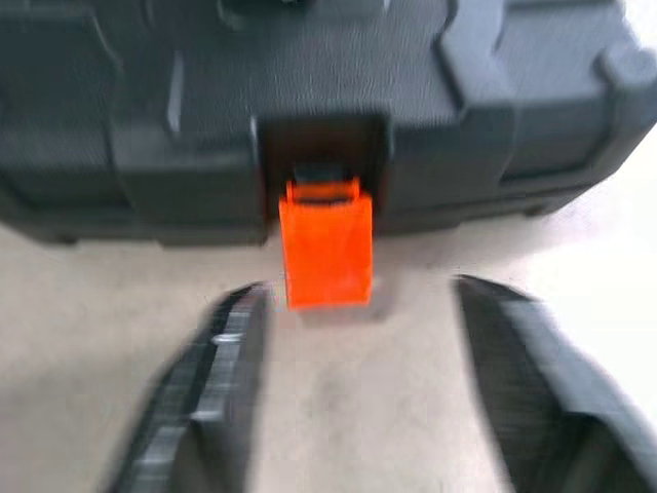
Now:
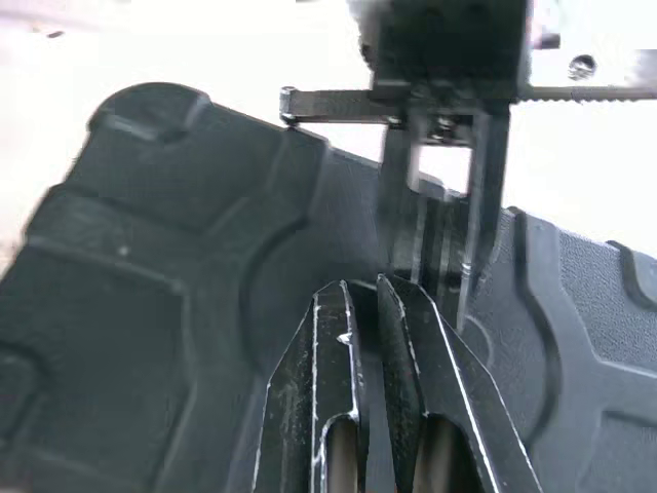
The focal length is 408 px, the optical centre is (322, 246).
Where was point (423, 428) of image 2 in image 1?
on the gripper
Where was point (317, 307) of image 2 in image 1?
on the gripper
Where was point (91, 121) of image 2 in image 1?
out of view
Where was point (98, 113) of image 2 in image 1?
out of view
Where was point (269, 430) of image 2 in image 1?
on the gripper
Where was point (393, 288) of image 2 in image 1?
on the gripper
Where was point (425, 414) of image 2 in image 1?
on the gripper
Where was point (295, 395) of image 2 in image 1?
on the gripper
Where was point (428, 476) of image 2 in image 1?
on the gripper
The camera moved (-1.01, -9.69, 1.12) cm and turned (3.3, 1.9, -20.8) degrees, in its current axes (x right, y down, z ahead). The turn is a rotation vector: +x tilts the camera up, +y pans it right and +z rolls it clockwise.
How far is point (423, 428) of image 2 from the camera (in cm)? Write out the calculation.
Same point in image 1: it moves with the camera, so can't triangulate
Estimated depth ≈ 5.8 cm
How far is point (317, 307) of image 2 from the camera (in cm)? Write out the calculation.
Same point in image 1: it moves with the camera, so can't triangulate
Estimated depth ≈ 7.8 cm
